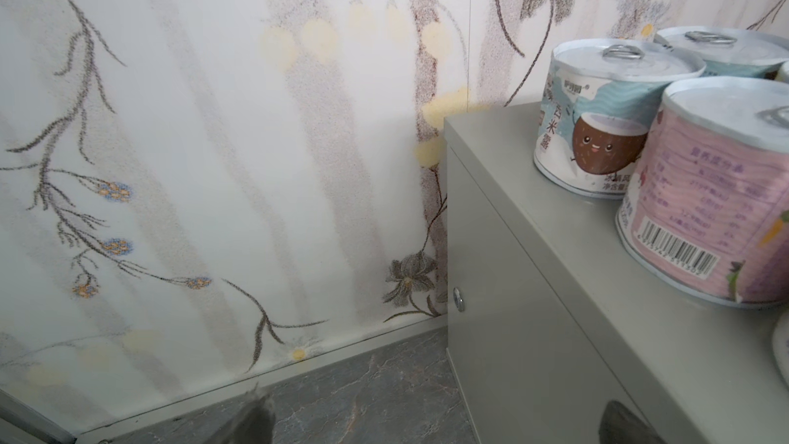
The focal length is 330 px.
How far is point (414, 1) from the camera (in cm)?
32.2
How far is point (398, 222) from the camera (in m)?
0.458
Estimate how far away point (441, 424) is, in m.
0.430
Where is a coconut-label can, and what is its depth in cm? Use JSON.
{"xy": [608, 76], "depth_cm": 15.6}
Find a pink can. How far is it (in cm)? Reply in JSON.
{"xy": [765, 167], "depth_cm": 10.6}
